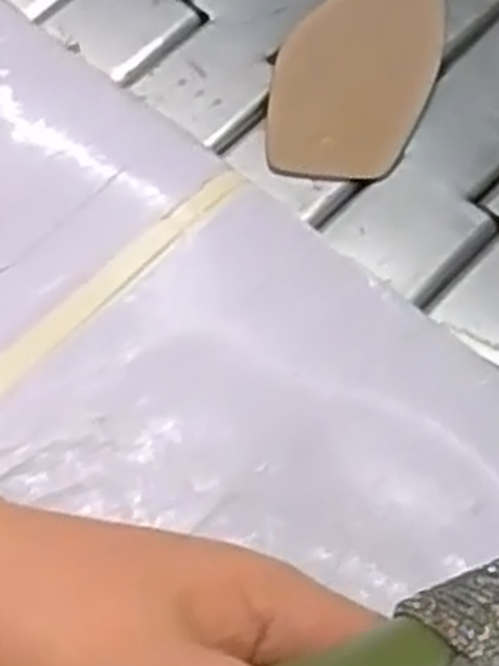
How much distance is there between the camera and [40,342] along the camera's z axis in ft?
1.342

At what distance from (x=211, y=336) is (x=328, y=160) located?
13.1cm

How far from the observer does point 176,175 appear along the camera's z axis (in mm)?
444

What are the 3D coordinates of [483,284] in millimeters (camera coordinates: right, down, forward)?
(107, -22, 464)

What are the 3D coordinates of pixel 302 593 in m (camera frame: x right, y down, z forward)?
(0.012, 0.061, 0.233)

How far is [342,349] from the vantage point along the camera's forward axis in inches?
16.12

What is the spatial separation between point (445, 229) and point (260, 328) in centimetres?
12.1

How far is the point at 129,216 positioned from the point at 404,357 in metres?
0.131

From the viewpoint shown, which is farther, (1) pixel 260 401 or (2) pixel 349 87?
(2) pixel 349 87

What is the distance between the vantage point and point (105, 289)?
0.417 metres

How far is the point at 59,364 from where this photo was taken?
15.86 inches

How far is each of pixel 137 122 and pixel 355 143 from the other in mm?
108

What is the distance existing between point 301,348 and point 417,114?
0.164m

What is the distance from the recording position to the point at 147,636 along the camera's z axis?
201 mm

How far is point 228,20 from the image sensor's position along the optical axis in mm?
543

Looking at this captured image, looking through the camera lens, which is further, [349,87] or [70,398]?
[349,87]

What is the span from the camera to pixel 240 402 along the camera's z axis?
1.320 feet

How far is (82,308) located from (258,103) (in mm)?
167

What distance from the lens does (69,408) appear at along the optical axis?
395 millimetres

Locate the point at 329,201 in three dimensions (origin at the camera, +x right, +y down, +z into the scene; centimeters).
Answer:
(3.9, -6.3, 49.2)
